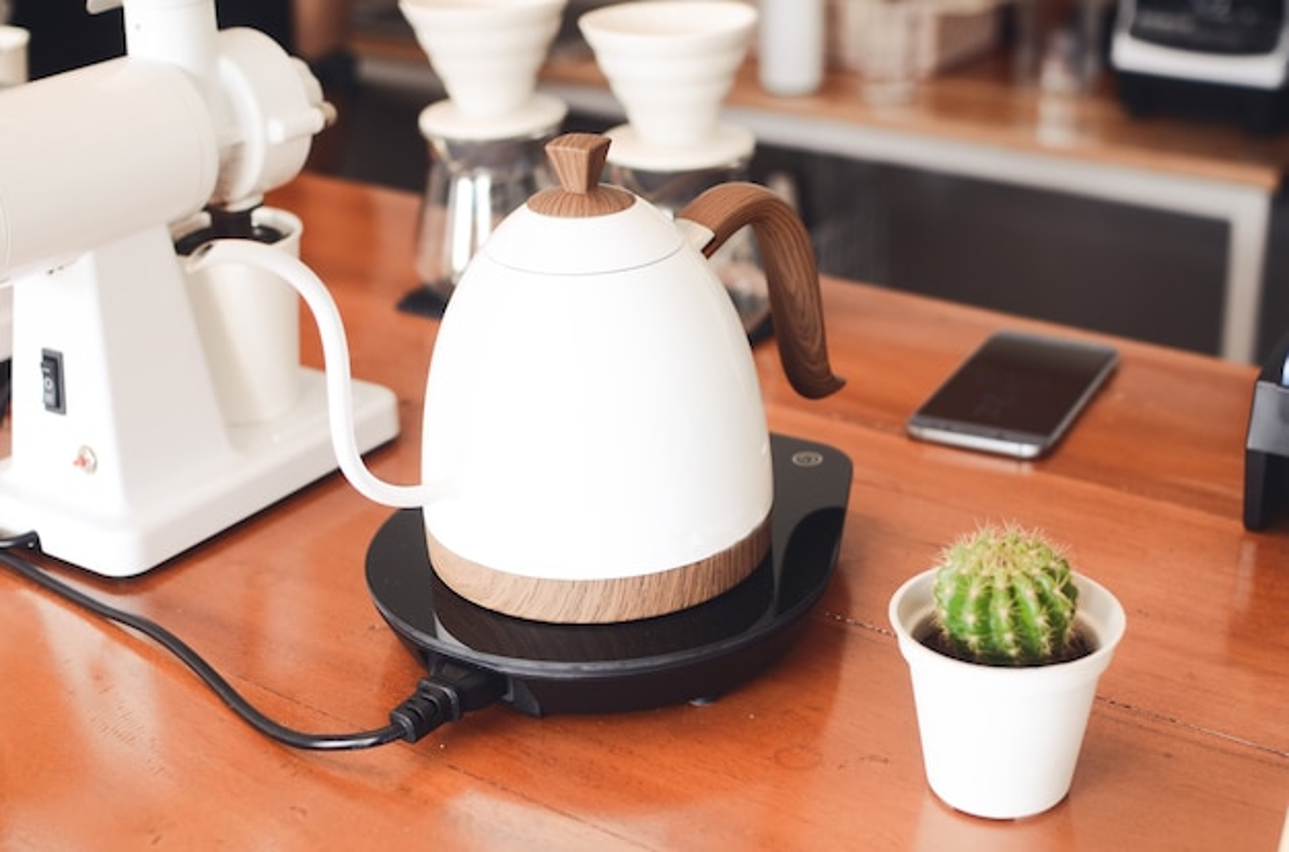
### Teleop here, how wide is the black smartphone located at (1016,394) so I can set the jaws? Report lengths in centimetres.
7.0

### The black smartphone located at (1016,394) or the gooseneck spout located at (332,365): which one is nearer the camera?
gooseneck spout

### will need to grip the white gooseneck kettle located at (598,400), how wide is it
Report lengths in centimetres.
25.8

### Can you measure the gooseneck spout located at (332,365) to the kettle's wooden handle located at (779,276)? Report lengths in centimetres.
22.3

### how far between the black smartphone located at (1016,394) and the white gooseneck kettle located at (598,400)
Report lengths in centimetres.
39.1

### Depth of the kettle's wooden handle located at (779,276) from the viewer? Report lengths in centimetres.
122.6

